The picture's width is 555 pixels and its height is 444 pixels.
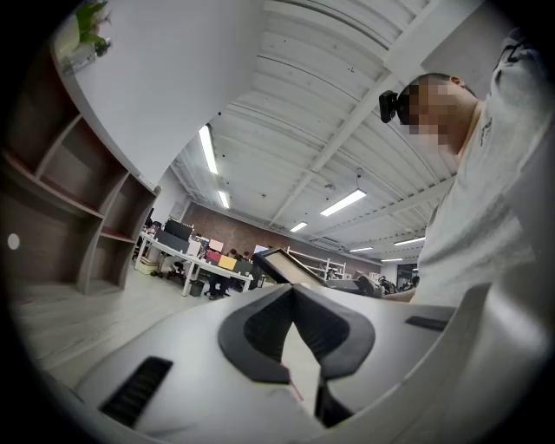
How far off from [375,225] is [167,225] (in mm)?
5128

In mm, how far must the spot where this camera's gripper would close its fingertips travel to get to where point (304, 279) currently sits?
135

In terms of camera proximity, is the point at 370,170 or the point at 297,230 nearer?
the point at 370,170

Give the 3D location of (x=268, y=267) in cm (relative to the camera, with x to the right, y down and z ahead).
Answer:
(-2.3, 7.6, 19.9)

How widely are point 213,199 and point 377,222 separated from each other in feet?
18.475

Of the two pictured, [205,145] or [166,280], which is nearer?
[205,145]

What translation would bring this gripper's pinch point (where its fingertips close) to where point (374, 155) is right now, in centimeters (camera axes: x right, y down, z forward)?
(132.7, -99.3, 146.2)

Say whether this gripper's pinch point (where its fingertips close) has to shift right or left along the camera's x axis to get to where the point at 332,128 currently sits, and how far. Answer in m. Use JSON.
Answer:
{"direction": "right", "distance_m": 0.639}

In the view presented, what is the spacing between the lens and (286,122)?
1.546m

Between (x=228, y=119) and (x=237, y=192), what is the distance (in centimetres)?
252.6

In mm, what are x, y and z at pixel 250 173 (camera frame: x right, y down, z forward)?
(-759, -1071, 2902)

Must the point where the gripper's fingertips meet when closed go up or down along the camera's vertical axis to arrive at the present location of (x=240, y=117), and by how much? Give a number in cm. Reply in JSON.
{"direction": "up", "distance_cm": 156.5}

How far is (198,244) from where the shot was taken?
225.1cm

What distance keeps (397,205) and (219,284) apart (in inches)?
166.35

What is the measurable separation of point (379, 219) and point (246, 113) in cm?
372.7

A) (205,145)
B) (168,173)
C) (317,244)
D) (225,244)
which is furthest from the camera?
(317,244)

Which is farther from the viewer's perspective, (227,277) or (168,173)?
(168,173)

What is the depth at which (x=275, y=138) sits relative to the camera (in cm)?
183.7

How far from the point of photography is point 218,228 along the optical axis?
4.707 meters

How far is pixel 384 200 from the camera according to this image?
2372 millimetres

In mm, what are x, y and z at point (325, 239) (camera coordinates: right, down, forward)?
(1684, 791, 4970)

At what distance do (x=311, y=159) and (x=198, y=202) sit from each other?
467.5 centimetres

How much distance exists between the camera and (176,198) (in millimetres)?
4096

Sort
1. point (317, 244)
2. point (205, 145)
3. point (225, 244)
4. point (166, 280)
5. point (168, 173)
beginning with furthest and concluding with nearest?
point (317, 244), point (225, 244), point (168, 173), point (166, 280), point (205, 145)

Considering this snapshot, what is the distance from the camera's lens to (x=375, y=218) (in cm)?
285.5

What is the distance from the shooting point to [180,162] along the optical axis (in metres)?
2.928

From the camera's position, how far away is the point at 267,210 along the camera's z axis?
4.619 meters
